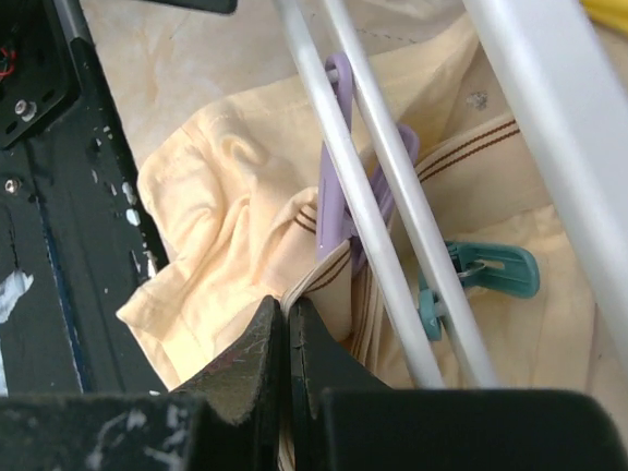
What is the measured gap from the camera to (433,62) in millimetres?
198

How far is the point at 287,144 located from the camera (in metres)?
0.221

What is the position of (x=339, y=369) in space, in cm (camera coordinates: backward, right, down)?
(-8.8, 0.5, 2.5)

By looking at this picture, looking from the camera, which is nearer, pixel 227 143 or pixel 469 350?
pixel 469 350

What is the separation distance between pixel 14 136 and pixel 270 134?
0.188 metres

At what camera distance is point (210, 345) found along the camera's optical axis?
0.214 m

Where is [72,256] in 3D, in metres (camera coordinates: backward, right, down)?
(-0.266, -0.138, 0.012)

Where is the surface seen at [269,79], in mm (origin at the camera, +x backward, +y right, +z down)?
(-242, -23, -80)

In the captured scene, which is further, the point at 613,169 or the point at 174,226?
the point at 174,226

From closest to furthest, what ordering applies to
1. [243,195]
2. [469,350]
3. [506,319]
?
[469,350] → [506,319] → [243,195]

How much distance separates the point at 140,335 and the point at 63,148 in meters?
0.142

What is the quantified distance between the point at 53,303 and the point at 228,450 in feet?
0.839

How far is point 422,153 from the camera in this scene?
0.617 feet

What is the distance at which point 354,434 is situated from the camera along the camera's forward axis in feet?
0.106

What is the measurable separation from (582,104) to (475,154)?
55 millimetres

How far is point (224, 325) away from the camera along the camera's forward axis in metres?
0.214

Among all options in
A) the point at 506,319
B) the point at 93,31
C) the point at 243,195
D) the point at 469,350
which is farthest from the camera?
the point at 93,31

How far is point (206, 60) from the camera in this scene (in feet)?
0.858

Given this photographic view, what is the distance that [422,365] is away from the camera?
0.110 metres

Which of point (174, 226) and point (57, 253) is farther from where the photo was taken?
point (57, 253)

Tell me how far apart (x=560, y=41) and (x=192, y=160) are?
16.6cm

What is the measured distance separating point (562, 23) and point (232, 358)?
0.418 feet

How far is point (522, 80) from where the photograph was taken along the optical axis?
13.2 cm
